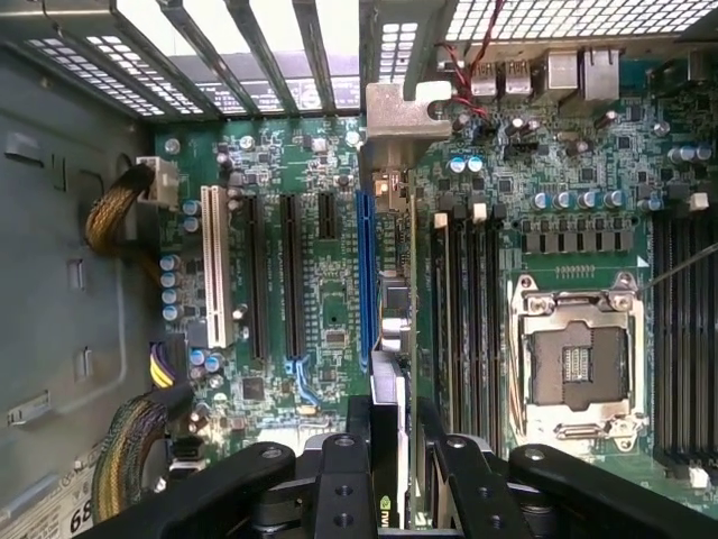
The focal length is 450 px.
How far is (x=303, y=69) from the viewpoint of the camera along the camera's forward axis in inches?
7.27

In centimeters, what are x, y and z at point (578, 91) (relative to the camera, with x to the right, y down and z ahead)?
(10.7, -9.0, 21.6)

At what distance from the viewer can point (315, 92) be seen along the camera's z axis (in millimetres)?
211

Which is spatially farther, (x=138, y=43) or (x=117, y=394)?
(x=117, y=394)

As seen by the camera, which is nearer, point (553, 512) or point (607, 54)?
point (553, 512)

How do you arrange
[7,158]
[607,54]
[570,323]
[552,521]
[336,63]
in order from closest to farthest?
[552,521]
[7,158]
[336,63]
[607,54]
[570,323]

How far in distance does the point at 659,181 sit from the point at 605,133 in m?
0.040

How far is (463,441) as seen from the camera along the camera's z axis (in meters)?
0.119

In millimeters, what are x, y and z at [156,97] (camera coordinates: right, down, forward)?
(-94, -82, 204)

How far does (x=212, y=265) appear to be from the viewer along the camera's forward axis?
23.1cm

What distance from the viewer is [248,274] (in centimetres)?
24.2

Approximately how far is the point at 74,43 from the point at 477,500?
0.602 ft

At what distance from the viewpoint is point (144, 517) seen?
0.267ft

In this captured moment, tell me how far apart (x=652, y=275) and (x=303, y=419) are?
0.691 ft

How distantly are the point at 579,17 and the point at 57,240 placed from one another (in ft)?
0.767

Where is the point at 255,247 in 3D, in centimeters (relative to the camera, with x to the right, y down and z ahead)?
(-5.7, -1.4, 24.1)

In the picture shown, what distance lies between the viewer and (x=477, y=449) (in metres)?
0.112

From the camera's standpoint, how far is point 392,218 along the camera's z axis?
237 millimetres

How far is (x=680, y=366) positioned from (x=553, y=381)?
7.0cm

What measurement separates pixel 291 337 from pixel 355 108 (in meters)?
0.126

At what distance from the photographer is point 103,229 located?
0.179m

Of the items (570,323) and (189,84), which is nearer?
(189,84)

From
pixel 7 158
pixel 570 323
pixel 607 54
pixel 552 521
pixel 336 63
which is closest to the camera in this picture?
pixel 552 521
